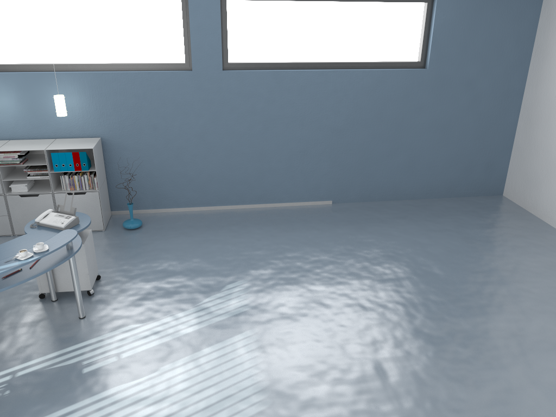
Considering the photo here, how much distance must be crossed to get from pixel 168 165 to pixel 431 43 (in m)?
4.07

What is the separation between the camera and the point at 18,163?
19.6ft

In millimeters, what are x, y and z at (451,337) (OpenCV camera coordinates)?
(1607, 1200, 4461)

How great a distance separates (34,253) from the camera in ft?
13.1

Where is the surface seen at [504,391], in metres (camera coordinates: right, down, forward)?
(1.81, 1.46, 3.85)

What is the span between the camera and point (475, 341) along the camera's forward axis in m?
4.41

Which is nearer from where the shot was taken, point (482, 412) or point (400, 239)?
point (482, 412)

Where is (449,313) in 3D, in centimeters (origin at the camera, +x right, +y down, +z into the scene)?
(172, 105, 482)

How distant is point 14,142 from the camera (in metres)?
6.23

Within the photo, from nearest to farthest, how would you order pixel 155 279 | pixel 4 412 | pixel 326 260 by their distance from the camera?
1. pixel 4 412
2. pixel 155 279
3. pixel 326 260

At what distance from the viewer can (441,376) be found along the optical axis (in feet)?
13.1

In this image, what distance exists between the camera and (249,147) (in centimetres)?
690

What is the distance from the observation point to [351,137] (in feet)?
23.2

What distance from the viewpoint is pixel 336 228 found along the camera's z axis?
6625 millimetres

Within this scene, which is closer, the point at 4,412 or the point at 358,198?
the point at 4,412

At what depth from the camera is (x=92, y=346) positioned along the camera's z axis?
4301 millimetres

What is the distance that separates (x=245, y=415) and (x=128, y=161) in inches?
167

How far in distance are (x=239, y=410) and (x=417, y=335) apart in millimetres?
1841

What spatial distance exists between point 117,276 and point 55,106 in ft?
8.29

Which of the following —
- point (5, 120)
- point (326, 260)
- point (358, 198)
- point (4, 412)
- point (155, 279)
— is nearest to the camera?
point (4, 412)

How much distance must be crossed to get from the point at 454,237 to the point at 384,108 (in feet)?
6.83

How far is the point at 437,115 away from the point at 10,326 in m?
6.07

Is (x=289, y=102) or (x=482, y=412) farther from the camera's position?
(x=289, y=102)
